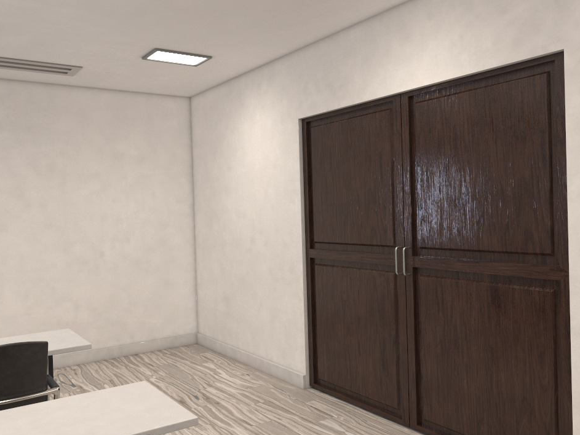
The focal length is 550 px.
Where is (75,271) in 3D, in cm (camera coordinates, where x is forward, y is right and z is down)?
(572, -226, 57)

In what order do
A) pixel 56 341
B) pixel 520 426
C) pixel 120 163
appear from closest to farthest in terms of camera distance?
pixel 520 426
pixel 56 341
pixel 120 163

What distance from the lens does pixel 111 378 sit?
518 centimetres

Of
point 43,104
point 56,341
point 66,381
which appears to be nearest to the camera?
point 56,341

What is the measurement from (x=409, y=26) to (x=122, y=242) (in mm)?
3875

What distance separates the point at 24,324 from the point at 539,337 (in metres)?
4.72

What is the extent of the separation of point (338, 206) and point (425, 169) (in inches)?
36.6

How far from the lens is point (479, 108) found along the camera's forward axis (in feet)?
10.7

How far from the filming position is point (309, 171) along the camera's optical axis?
185 inches

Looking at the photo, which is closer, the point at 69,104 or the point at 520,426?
the point at 520,426

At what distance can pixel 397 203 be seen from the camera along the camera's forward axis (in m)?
3.83

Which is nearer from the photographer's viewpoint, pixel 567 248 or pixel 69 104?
pixel 567 248

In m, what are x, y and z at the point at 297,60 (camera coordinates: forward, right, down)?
(4.69, 0.06, -1.35)

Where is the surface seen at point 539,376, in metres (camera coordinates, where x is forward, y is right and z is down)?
(3.02, 1.37, 0.88)

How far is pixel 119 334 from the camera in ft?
19.6

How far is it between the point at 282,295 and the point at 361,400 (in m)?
1.21

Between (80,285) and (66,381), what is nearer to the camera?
(66,381)

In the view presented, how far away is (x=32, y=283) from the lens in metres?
5.49

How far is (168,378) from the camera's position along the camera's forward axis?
5151mm

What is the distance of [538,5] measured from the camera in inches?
114

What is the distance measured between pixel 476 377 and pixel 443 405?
1.18 ft

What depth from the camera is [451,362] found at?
3.51 m

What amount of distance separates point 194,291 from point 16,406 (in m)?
3.71
